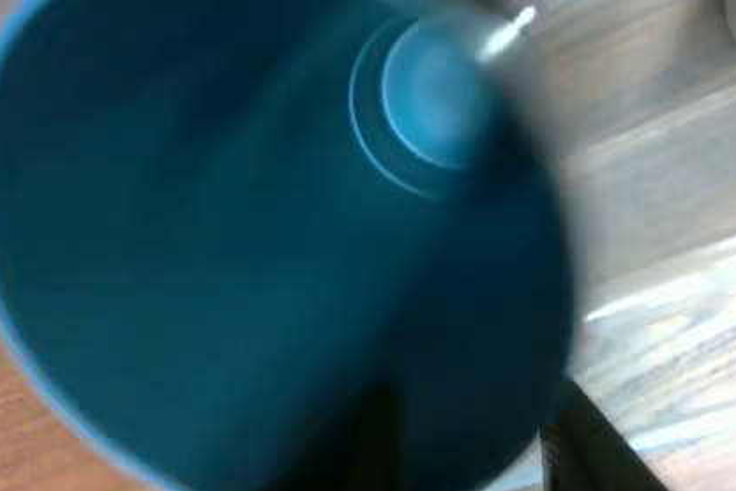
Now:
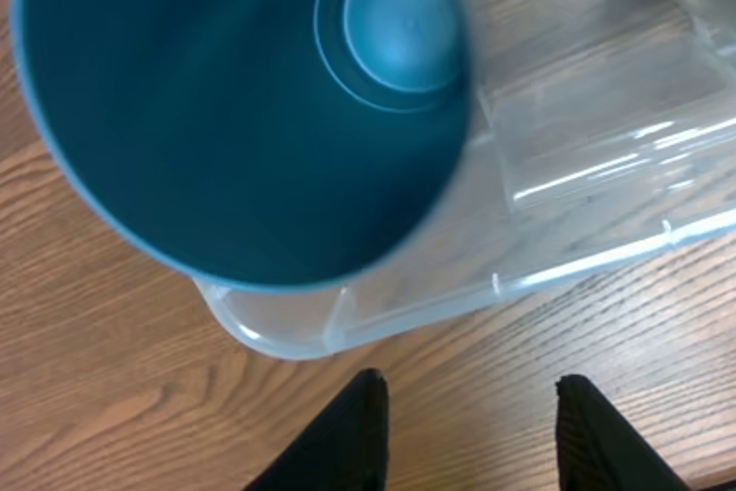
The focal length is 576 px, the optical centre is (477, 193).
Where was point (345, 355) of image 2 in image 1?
hidden
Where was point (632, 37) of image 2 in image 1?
[705, 105]
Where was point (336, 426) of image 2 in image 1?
on the gripper
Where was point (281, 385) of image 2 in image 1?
hidden
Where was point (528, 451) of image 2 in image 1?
out of view
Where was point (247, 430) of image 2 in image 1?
out of view
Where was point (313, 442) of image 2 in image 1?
on the gripper
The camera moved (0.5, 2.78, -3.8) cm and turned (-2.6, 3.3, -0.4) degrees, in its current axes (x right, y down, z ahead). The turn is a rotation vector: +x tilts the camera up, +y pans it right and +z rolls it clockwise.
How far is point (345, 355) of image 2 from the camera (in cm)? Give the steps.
Same point in image 1: hidden, so can't triangulate
Estimated depth ≈ 34.4 cm
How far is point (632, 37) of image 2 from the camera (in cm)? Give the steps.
Same point in image 1: (705, 105)
Lens distortion: small
Without the rotation = (705, 105) rotated by (2.6, -3.3, 0.4) degrees = (670, 82)
Disparity in y = 82 - 37 = 45 px
Pixels from centre = 82 - 193 = -111 px
Depth = (focal length * move down - pixels from centre * move ahead) / disparity = (576 * 2.78 - (-111) * (-3.8)) / 45 = (1601.28 - 421.8) / 45 = 1179.48 / 45 = 26.2 cm
